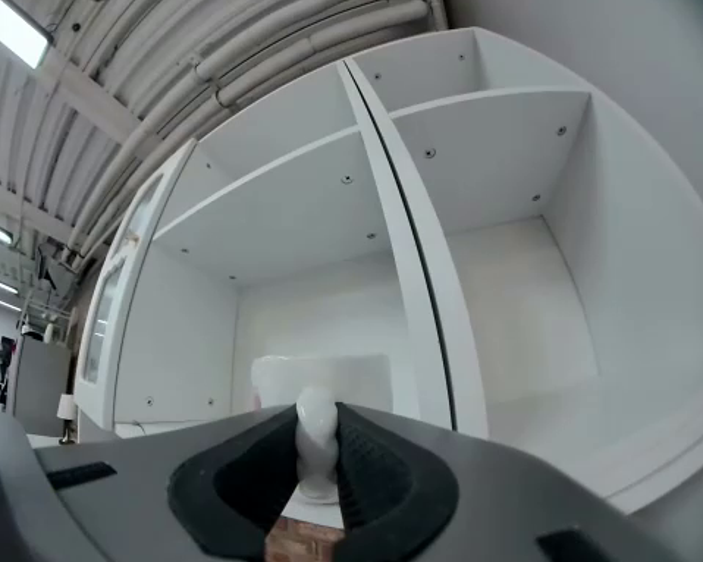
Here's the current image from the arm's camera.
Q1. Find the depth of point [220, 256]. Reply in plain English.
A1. I'd estimate 0.374 metres.

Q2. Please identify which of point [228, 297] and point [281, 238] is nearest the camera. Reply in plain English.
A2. It looks like point [281, 238] is nearer.

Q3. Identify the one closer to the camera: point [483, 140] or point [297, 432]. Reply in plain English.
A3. Point [297, 432] is in front.

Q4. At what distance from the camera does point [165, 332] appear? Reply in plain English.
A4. Approximately 0.295 metres.

